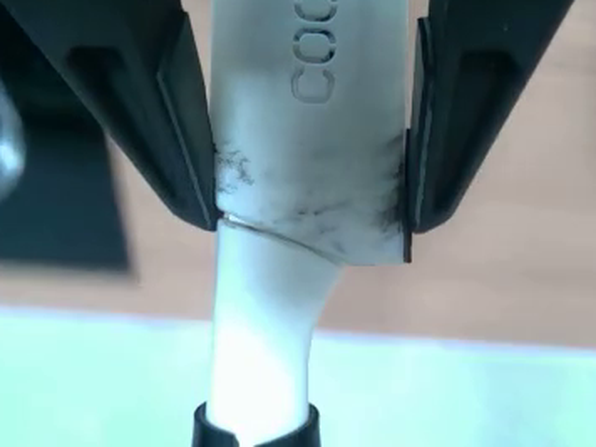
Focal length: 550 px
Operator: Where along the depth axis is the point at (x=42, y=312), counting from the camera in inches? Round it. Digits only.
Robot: 22
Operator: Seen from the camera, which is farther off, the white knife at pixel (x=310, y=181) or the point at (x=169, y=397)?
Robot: point at (x=169, y=397)
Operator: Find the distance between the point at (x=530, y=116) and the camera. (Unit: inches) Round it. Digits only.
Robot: 16
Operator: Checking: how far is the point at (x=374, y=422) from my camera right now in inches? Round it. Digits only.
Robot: 19
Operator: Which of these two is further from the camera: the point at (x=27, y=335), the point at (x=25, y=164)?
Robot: point at (x=27, y=335)
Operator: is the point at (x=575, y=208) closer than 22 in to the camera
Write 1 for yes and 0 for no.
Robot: 1
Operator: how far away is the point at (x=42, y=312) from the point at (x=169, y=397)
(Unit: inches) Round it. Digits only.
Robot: 7
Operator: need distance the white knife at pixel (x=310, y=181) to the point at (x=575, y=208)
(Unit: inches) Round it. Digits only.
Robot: 16
